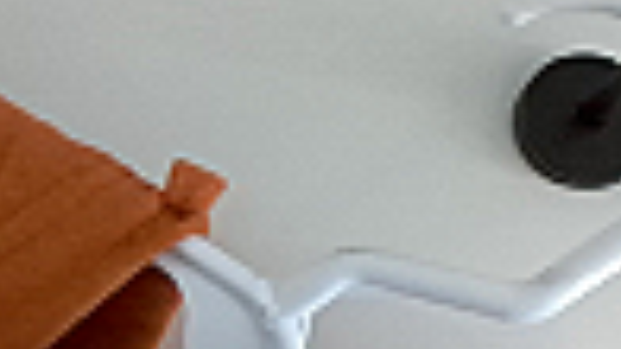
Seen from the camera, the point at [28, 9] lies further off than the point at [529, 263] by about 1.4 inches.
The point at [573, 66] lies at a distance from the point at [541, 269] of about 3.1 inches.
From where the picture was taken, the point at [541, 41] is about 8.8 inches away.
